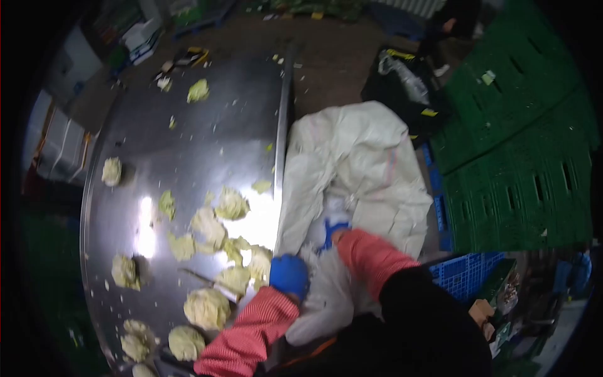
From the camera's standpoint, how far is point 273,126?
21.34 inches

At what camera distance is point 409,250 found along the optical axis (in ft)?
1.548

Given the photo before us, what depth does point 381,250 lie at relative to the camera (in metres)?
0.373

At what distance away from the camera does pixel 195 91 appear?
1.852 ft

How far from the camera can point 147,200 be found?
47.5cm

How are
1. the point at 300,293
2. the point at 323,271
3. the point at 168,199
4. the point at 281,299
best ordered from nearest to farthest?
the point at 281,299
the point at 300,293
the point at 323,271
the point at 168,199

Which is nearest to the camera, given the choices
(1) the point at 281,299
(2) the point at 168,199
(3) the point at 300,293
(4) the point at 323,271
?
(1) the point at 281,299

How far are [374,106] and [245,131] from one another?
38.7 centimetres

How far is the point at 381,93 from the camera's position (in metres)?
1.047

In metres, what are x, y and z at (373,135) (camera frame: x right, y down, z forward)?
(0.146, -0.149, 0.441)

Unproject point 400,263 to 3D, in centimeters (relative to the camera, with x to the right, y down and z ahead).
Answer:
(16.4, 12.7, 32.1)

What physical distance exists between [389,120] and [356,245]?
33.0cm

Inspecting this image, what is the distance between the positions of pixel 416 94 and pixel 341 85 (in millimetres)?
786

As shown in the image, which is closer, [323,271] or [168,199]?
[323,271]

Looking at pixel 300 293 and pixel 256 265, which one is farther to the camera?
pixel 256 265

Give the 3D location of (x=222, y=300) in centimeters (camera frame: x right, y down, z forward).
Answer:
(-21.8, 25.1, 37.5)

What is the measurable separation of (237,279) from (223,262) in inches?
2.82

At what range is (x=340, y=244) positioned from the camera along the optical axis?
0.471 metres

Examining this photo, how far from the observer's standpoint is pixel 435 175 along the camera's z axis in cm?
120.9

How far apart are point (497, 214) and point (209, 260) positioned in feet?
4.131

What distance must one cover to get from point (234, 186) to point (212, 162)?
11.0 centimetres

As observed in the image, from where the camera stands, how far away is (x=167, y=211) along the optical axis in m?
0.459
